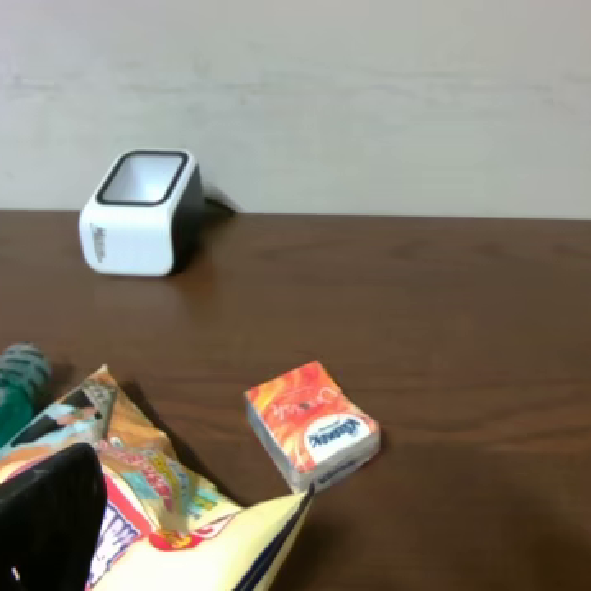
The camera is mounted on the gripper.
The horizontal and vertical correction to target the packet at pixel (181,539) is 7.1 cm to the left and 9.9 cm down.
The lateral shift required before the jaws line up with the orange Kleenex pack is 2.5 cm to the left.
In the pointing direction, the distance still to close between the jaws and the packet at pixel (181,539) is 7.3 cm.
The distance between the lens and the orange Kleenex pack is 28.7 cm.
